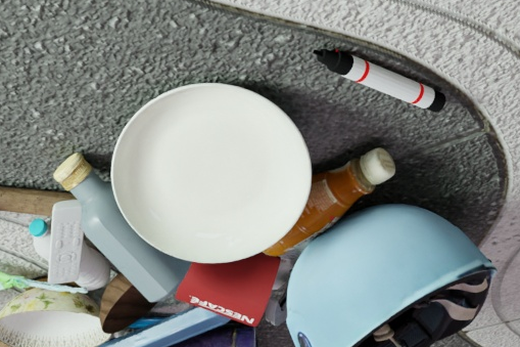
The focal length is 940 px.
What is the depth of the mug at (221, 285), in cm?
106.1
